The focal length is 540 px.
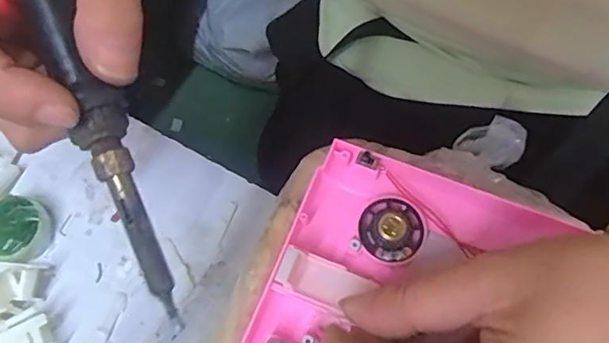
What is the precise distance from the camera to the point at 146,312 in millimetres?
271

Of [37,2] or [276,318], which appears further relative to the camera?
[276,318]

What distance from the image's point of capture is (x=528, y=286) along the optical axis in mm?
168

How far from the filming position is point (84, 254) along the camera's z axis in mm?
283

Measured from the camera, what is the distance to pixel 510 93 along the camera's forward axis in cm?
32.6

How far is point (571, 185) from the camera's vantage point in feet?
1.051

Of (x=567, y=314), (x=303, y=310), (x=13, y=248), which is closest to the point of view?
(x=567, y=314)

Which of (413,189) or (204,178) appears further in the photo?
(204,178)

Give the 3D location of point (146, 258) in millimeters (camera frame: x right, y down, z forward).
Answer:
(-52, 28, 178)

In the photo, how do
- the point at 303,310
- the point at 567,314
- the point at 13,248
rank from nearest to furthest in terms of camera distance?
the point at 567,314 < the point at 303,310 < the point at 13,248

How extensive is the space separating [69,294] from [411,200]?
176mm

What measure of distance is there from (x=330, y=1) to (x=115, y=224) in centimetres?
22.6

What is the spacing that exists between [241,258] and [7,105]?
14.5cm

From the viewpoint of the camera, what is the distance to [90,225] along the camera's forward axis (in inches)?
11.36

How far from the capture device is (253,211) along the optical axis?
285 mm

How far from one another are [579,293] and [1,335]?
0.787 ft

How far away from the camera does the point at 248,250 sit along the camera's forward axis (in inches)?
10.78

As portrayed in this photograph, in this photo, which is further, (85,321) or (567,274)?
(85,321)

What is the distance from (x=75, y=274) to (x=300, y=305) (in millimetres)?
124

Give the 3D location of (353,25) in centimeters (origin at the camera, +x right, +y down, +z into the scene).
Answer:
(3.4, -10.2, 37.0)

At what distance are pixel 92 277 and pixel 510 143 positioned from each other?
0.736ft

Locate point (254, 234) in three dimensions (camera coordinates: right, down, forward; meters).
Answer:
(-0.026, 0.031, 0.277)

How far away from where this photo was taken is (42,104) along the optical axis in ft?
0.521
